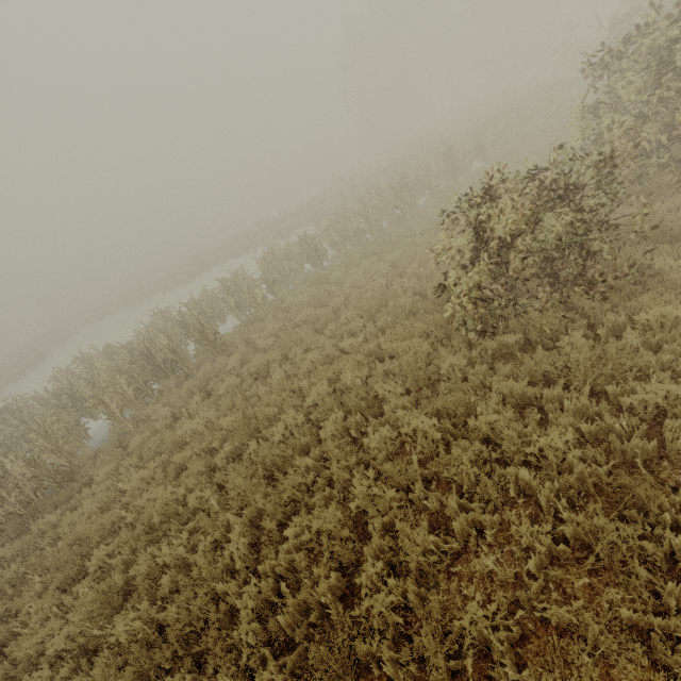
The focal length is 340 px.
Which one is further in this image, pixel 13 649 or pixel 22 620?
pixel 22 620

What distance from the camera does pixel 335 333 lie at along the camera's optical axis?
8.95 meters

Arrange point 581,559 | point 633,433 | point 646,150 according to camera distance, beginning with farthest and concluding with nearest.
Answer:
point 646,150 > point 633,433 > point 581,559

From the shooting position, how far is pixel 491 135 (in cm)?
1709

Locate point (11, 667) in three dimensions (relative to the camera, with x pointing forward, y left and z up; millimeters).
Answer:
(5008, 4843, -4812)

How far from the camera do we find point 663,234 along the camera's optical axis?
6.14 metres

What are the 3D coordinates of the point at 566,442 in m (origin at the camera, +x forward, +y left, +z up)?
(4.11, -2.73, -1.23)

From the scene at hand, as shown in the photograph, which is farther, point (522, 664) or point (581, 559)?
point (581, 559)

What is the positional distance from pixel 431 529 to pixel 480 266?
14.0 feet

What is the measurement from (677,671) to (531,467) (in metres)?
1.99

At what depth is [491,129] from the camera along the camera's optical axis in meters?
17.2

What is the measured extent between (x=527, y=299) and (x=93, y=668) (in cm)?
872

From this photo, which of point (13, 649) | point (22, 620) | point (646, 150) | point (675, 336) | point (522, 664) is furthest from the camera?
point (646, 150)

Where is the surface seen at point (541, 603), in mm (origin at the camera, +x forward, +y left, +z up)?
(3158, -1860, -2443)

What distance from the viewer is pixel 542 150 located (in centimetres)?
1372

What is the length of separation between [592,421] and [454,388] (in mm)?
1883

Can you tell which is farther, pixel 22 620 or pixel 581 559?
pixel 22 620

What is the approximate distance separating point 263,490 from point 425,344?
3.77 metres

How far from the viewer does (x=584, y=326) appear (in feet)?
18.1

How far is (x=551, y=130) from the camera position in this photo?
14.5 meters
